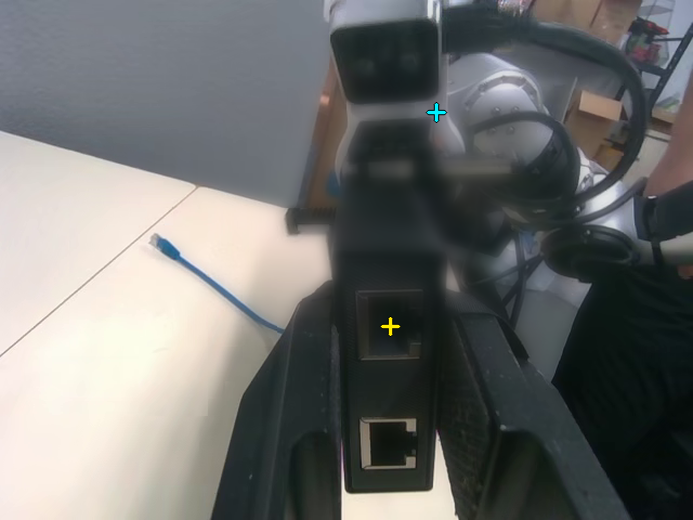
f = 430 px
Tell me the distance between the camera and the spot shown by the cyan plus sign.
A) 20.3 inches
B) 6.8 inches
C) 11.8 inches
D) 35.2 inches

B) 6.8 inches

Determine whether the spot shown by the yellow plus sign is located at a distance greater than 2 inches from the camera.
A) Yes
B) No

A) Yes

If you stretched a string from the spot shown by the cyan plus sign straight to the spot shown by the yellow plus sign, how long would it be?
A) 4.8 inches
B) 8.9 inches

A) 4.8 inches

